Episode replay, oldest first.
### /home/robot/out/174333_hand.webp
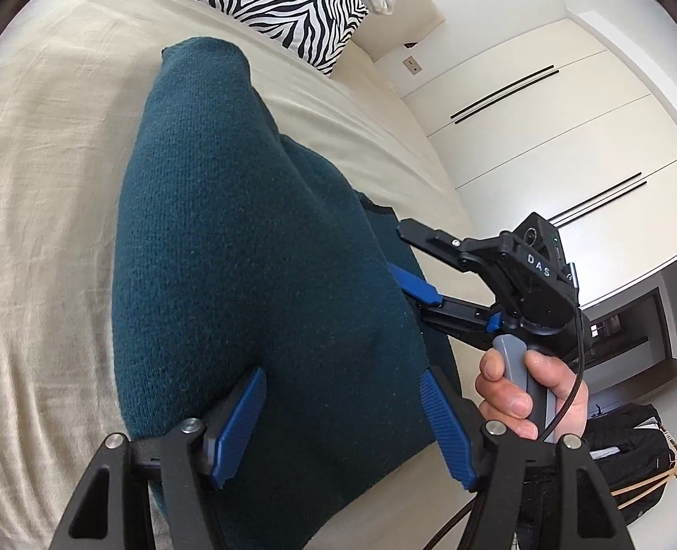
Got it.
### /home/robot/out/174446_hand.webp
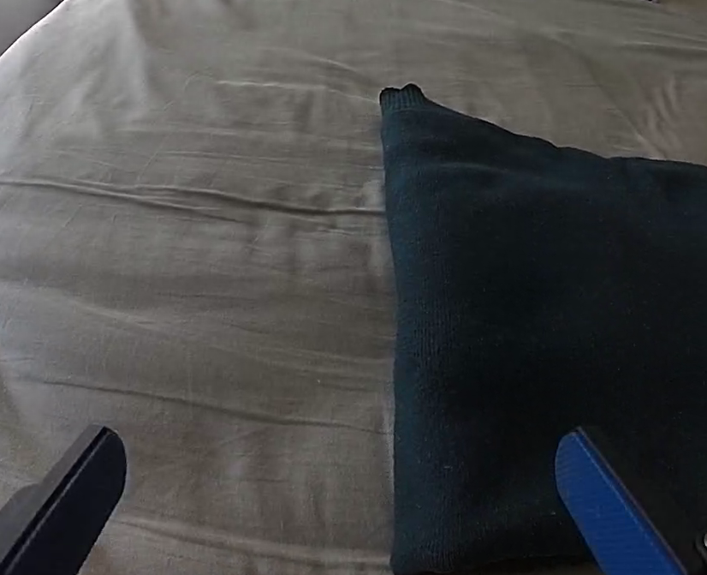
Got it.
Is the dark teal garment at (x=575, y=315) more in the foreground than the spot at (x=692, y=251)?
yes
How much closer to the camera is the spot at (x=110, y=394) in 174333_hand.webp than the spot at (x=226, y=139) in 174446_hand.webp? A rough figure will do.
283 mm
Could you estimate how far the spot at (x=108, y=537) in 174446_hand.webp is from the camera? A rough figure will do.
approximately 183 mm
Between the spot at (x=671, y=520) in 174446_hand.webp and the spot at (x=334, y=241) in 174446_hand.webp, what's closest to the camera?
the spot at (x=671, y=520) in 174446_hand.webp
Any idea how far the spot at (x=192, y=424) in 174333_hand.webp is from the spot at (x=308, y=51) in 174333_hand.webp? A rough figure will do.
approximately 647 mm
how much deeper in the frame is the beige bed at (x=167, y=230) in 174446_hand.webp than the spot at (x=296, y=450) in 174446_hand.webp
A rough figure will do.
approximately 79 mm
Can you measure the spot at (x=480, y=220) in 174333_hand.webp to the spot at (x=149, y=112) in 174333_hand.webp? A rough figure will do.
approximately 1836 mm
